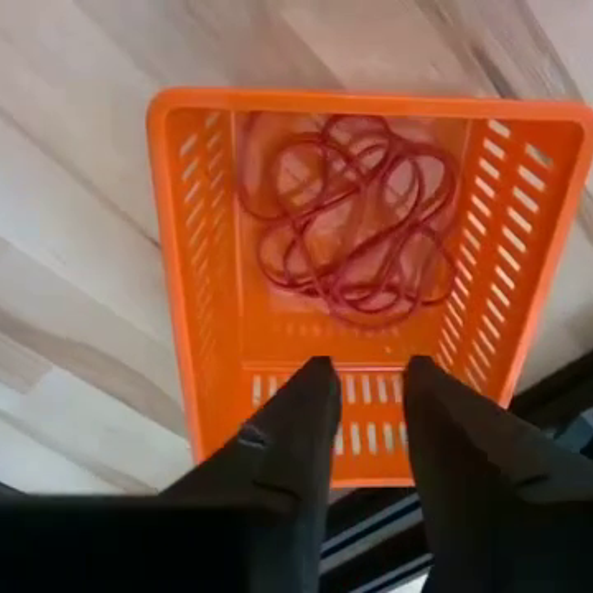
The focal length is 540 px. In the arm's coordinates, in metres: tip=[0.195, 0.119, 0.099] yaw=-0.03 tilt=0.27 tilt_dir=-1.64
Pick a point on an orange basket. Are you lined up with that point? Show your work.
Orange basket: at (521, 142)
Spot straight below the gripper: (359, 168)
Gap right in the picture ≈ 0.047 m
Gap up in the picture ≈ 0.020 m
Picture right, in the arm's axes = (cos(yaw), sin(yaw)) = (cos(-0.03), sin(-0.03)) = (1.000, -0.030)
Picture up, in the arm's axes = (-sin(yaw), cos(yaw)) = (0.030, 1.000)
Move = gap right × picture right + gap up × picture up = 0.047 × (1.000, -0.030) + 0.020 × (0.030, 1.000) = (0.048, 0.019) m
Goal = tip + move = (0.195, 0.119) + (0.048, 0.019) = (0.243, 0.138) m
Length of the move = √(0.048² + 0.019²) = 0.052 m
Lined up (within 0.02 m)? 0.052 ≥ 0.02, so no
